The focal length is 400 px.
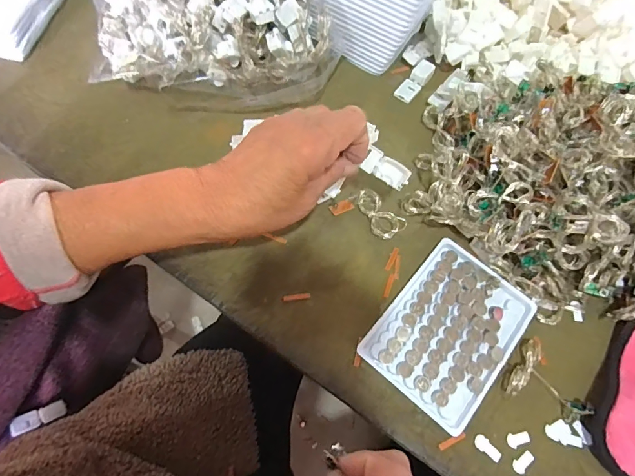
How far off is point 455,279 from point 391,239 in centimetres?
6.3

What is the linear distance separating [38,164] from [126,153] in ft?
0.247

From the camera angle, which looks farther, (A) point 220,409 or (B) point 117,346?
(B) point 117,346

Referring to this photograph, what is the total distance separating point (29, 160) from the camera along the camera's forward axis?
0.361m

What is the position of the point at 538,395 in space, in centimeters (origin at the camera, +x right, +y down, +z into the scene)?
(17.0, 12.1, 30.9)

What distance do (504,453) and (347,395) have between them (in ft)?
0.394

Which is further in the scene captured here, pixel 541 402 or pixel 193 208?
pixel 541 402

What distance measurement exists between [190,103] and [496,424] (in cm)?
38.6

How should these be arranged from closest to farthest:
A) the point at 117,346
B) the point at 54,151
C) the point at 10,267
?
the point at 10,267 < the point at 54,151 < the point at 117,346

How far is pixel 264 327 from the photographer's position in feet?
1.040

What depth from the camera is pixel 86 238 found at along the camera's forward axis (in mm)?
244

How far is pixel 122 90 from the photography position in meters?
0.400

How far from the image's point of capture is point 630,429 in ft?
0.949

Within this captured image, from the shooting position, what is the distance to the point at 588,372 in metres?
0.326

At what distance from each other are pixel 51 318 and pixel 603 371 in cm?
55.0

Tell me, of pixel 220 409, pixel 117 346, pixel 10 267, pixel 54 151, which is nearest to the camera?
pixel 10 267

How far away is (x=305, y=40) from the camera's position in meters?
0.388

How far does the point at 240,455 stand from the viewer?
14.69 inches

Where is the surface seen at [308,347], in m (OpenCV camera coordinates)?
(-0.007, 0.085, 0.312)

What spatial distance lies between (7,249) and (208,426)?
0.250m

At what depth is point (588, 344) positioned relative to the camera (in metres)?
0.338

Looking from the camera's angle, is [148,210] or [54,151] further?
[54,151]

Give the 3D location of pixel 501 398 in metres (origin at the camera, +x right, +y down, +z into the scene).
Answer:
(0.140, 0.122, 0.306)
